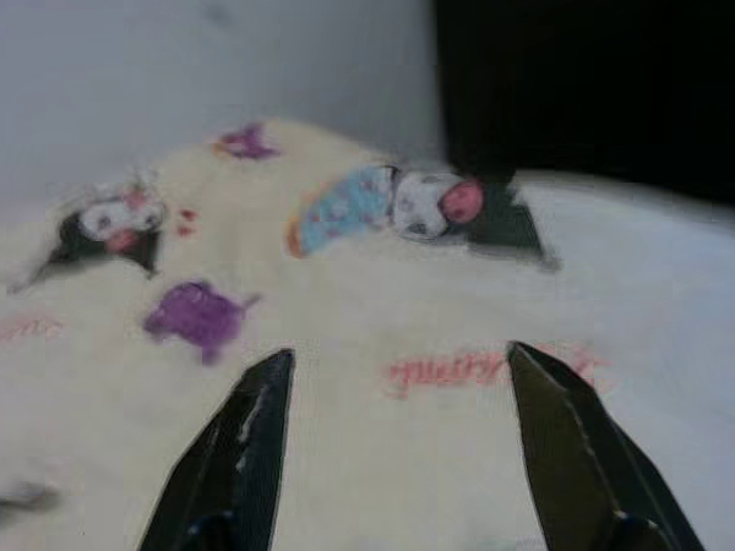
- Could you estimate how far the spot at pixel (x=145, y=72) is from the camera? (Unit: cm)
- 76.5 centimeters
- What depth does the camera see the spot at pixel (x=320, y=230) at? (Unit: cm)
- 53.6 centimeters
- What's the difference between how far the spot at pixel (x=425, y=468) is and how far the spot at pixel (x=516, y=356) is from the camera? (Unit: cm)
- 17.2 centimeters
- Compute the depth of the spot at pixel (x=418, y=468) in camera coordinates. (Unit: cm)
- 28.3 centimeters
